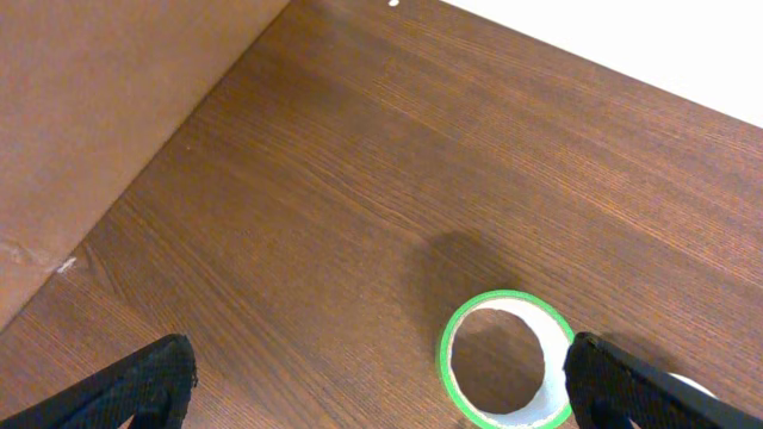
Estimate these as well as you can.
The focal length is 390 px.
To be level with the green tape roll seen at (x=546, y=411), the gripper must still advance 3.8 inches.
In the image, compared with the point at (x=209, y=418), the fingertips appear higher.
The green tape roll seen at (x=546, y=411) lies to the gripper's right.
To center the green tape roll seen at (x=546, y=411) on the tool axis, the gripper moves 4.2 inches right and 5.9 inches down.
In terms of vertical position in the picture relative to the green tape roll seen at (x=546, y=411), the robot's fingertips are further up.
